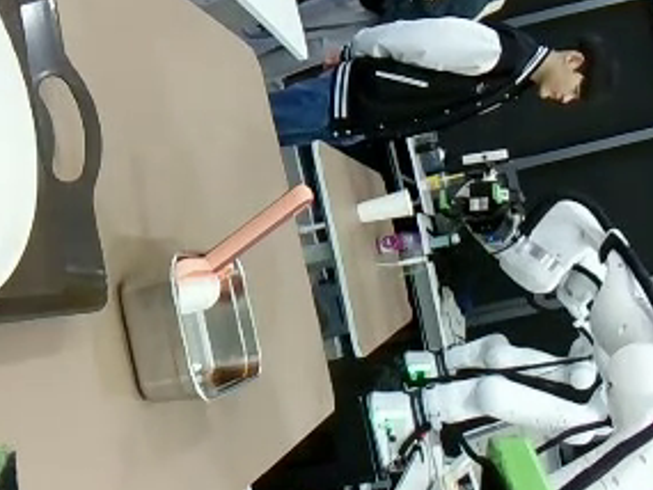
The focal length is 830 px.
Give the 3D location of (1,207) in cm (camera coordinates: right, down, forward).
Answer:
(-20.2, -2.3, 49.2)

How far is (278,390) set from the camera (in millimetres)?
1027

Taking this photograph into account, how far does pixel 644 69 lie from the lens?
458.6cm

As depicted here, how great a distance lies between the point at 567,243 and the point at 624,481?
46.1cm

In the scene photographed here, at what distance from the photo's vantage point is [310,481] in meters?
2.15

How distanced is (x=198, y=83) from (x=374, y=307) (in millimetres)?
1622

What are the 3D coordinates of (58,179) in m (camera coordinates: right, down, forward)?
(-0.198, -0.048, 0.593)

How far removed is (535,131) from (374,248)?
2.39 m

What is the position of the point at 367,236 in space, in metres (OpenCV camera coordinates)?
(0.133, -0.025, 2.667)

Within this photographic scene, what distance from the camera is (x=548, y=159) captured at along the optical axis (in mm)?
4768

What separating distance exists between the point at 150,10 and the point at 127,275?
345 mm

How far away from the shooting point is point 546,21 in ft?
15.44

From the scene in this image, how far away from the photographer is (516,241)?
4.598ft

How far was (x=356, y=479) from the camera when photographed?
213.0 cm

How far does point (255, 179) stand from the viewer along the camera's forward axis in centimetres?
114.6

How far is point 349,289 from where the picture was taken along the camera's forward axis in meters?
2.24
